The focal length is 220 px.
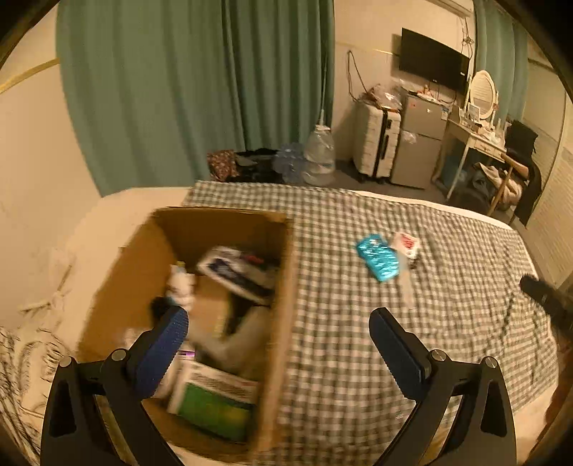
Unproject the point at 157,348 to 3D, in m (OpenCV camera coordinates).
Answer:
(-0.049, 0.042, 0.073)

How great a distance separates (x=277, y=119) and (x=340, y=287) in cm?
195.3

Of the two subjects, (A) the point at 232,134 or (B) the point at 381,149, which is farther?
(A) the point at 232,134

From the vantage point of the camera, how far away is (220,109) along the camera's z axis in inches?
63.44

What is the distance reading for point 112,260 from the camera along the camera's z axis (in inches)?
16.46

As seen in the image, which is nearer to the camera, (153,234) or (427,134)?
(153,234)

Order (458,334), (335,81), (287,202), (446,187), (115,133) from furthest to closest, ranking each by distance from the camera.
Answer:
(446,187) → (335,81) → (115,133) → (287,202) → (458,334)

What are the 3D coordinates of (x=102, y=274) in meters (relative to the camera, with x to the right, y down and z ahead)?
(-0.411, 0.068, 0.392)

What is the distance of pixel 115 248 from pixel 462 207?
2.33 metres

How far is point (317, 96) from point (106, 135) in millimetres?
1715

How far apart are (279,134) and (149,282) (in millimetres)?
2040

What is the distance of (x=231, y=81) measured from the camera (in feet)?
5.08

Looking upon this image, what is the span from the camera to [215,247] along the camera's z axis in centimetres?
33.1

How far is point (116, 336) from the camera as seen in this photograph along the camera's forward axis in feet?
0.72

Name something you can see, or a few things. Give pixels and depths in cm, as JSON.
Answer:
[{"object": "green-fronted carton", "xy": [214, 405], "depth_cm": 18.8}, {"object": "dark-printed pack", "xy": [235, 273], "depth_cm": 31.2}, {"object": "cardboard box", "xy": [283, 305], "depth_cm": 20.8}]

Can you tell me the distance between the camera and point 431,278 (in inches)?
14.34

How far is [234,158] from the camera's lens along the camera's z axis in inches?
68.03

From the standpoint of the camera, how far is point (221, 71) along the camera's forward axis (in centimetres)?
142.1
